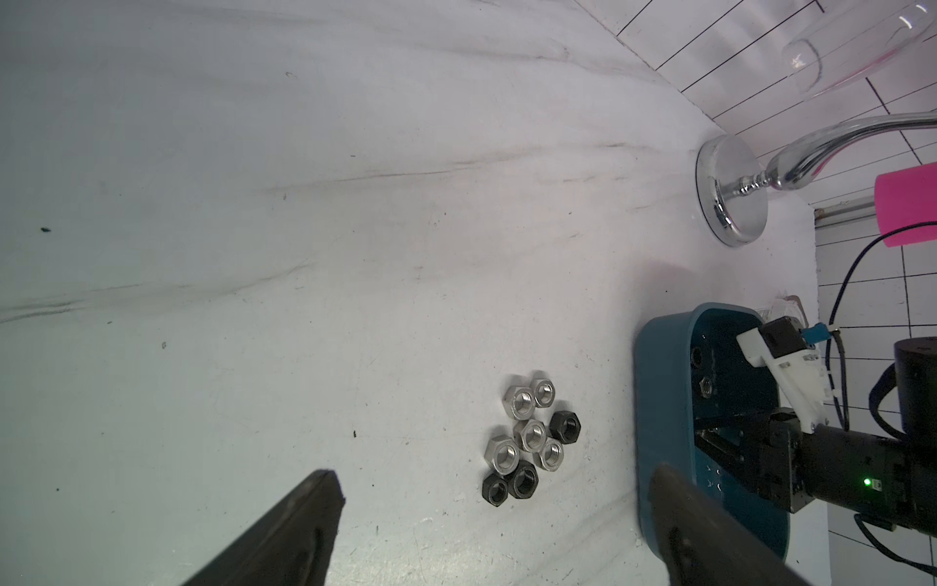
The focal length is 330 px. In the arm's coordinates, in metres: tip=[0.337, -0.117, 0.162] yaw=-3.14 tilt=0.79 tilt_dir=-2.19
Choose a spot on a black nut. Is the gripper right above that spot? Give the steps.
Black nut: pixel (564, 424)
Spot straight below the gripper: (369, 403)
Error right in the picture ~ 0.168 m
Error up in the picture ~ -0.029 m
Picture right, in the arm's axes = (cos(yaw), sin(yaw)) = (cos(-3.14), sin(-3.14)) = (-1.000, -0.002)
Picture up, in the arm's axes = (-sin(yaw), cos(yaw)) = (0.002, -1.000)
Move = error right * picture right + error up * picture up = 0.168 * (-1.000, -0.002) + (-0.029) * (0.002, -1.000) = (-0.168, 0.029) m
New position = tip + move = (0.337, -0.117) + (-0.168, 0.029) = (0.169, -0.088) m
Distance to move = sqrt((-0.168)**2 + 0.029**2) = 0.170 m
Lined up (within 0.02 m)? 0.170 >= 0.02, so no
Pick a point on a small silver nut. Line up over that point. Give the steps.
Small silver nut: pixel (502, 454)
Spot straight below the gripper: (369, 403)
Error right in the picture ~ 0.105 m
Error up in the picture ~ -0.045 m
Picture right, in the arm's axes = (cos(yaw), sin(yaw)) = (cos(-3.14), sin(-3.14)) = (-1.000, -0.002)
Picture up, in the arm's axes = (-sin(yaw), cos(yaw)) = (0.002, -1.000)
Move = error right * picture right + error up * picture up = 0.105 * (-1.000, -0.002) + (-0.045) * (0.002, -1.000) = (-0.105, 0.045) m
New position = tip + move = (0.337, -0.117) + (-0.105, 0.045) = (0.232, -0.072) m
Distance to move = sqrt((-0.105)**2 + 0.045**2) = 0.114 m
Lined up already (within 0.02 m)? 0.114 >= 0.02, so no
